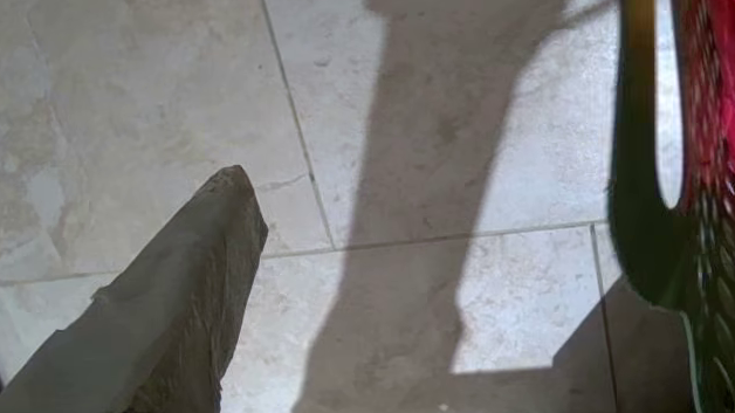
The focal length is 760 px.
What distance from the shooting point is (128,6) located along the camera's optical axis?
0.60 metres

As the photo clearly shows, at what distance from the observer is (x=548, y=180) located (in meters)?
0.54

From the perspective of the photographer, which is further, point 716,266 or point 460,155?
point 460,155

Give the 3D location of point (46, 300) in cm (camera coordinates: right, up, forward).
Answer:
(-29.0, -8.7, 72.4)

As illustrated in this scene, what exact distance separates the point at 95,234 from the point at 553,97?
1.334 ft

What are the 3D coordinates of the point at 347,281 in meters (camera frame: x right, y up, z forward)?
(-0.016, -0.063, 0.629)

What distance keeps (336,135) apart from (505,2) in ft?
0.53

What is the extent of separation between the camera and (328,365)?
66.5 cm

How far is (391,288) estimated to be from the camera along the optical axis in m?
0.62

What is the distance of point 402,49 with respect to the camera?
0.55m

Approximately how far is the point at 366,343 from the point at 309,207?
0.13 metres

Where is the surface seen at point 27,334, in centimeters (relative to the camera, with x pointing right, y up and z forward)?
(-32.0, -12.3, 75.5)

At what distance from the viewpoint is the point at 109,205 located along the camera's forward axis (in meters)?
0.67

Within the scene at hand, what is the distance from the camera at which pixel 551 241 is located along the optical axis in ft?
1.82

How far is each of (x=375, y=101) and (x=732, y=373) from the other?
1.184ft

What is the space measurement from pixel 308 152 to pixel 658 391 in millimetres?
329

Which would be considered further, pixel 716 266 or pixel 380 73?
pixel 380 73

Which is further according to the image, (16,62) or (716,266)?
(16,62)

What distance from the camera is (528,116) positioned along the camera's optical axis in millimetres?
534

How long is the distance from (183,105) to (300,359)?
0.23m

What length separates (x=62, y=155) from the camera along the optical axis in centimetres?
66.0
